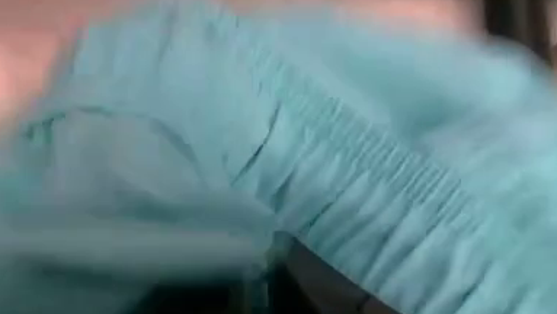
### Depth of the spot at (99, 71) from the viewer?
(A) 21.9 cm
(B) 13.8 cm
(B)

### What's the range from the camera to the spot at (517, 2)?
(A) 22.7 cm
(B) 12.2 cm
(A)

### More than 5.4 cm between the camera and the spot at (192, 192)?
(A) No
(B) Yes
(B)

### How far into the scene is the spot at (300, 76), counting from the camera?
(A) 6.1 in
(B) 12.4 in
(A)

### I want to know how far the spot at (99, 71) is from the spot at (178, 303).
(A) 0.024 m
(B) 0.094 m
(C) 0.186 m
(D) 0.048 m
(B)

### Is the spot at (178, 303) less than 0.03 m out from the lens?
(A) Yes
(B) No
(B)

